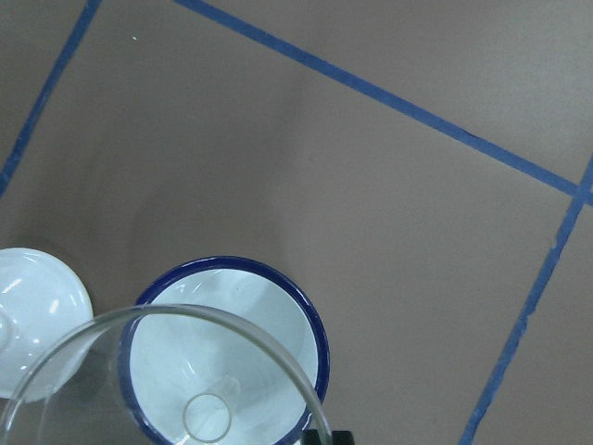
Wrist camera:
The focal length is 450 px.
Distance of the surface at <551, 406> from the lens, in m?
~0.345 meters

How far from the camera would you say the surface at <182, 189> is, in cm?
~34.5 centimeters

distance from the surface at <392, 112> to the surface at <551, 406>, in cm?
~25.7 centimeters

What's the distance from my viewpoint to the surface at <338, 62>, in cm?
~35.3 centimeters

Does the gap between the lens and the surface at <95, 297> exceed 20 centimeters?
Yes

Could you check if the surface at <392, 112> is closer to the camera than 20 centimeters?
No

